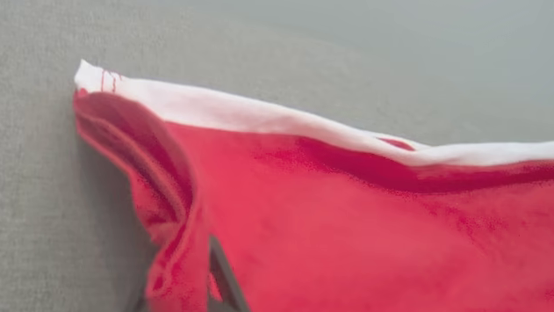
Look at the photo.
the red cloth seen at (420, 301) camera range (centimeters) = 18
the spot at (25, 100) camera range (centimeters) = 18
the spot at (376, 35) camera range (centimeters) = 79
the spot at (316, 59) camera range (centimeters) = 36
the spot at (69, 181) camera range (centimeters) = 16
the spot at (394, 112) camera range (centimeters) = 35
